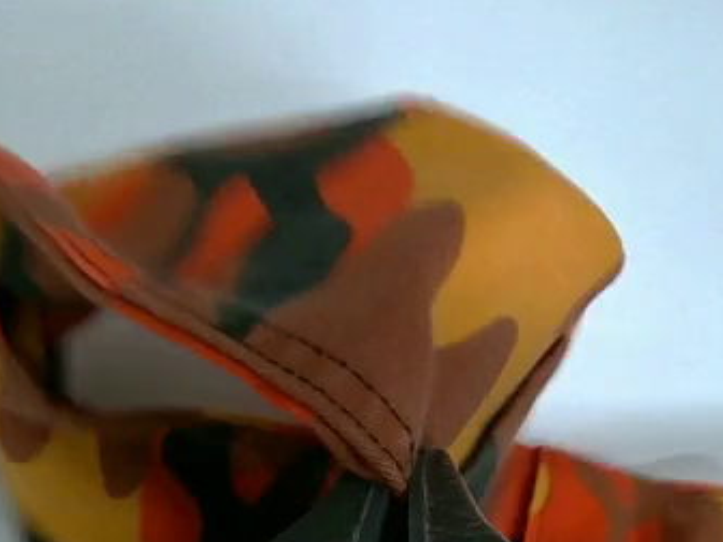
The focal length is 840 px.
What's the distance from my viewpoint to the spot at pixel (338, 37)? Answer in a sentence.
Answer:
The estimated depth of the spot at pixel (338, 37) from the camera is 40.8 cm.
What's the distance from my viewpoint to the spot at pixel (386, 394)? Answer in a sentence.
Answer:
The estimated depth of the spot at pixel (386, 394) from the camera is 13.8 cm.
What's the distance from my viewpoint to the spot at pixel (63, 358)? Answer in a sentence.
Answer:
The estimated depth of the spot at pixel (63, 358) from the camera is 30.6 cm.
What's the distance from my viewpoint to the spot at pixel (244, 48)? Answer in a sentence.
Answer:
The estimated depth of the spot at pixel (244, 48) from the camera is 39.2 cm.
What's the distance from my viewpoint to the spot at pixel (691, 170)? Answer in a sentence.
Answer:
The estimated depth of the spot at pixel (691, 170) from the camera is 46.5 cm.
